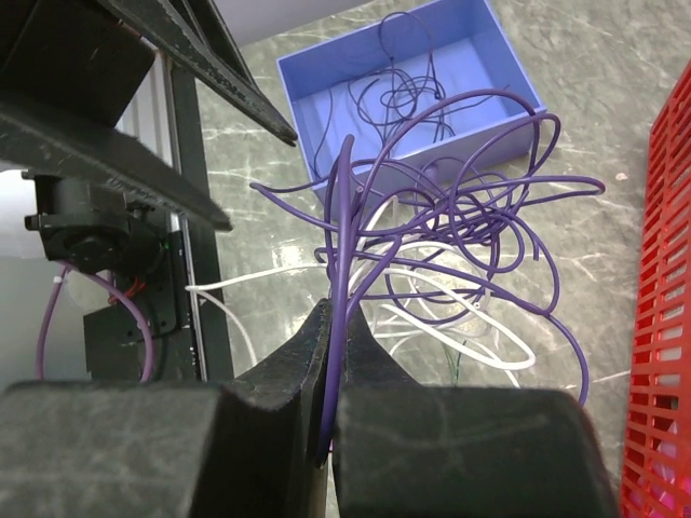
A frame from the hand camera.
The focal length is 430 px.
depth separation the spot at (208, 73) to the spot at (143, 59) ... 4.1 centimetres.
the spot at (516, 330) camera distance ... 39.9 centimetres.
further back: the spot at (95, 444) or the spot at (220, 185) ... The spot at (220, 185).
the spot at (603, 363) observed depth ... 37.8 centimetres.
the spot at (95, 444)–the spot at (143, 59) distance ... 19.2 centimetres.
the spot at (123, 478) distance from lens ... 2.9 centimetres.
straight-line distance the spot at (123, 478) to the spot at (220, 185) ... 50.9 centimetres.
